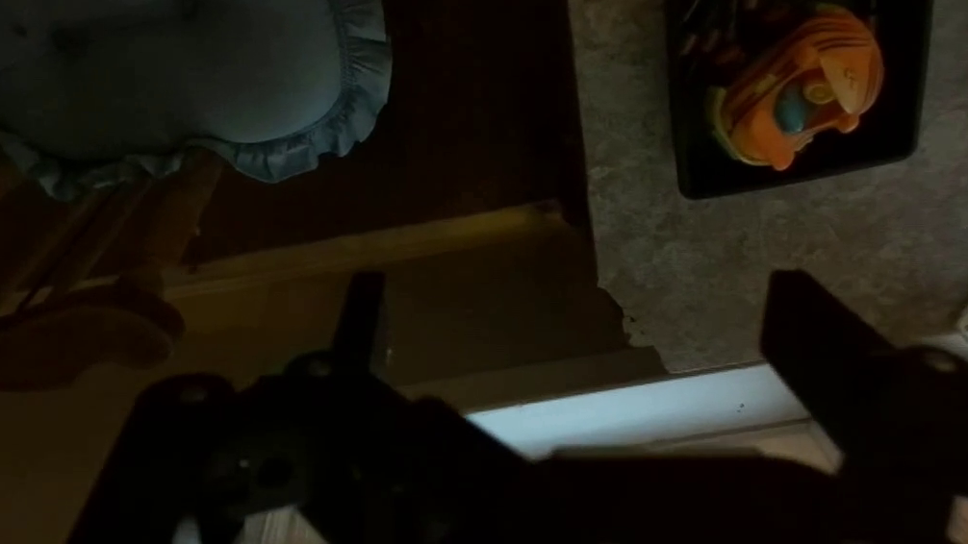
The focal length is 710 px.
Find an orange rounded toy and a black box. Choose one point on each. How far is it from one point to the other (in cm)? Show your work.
Orange rounded toy: at (803, 83), depth ≈ 48.1 cm
Black box: at (900, 132), depth ≈ 52.6 cm
Gap across the image ≈ 9.9 cm
Depth gap = 52.6 - 48.1 = 4.5 cm
Straight-line distance = √(gap across the image² + depth gap²) = √(9.9² + 4.5²) = 10.9 cm
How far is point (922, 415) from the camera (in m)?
0.095
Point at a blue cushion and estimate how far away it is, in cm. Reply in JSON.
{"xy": [183, 7], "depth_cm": 63.1}
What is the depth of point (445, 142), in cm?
119.6
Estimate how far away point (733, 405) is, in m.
0.738
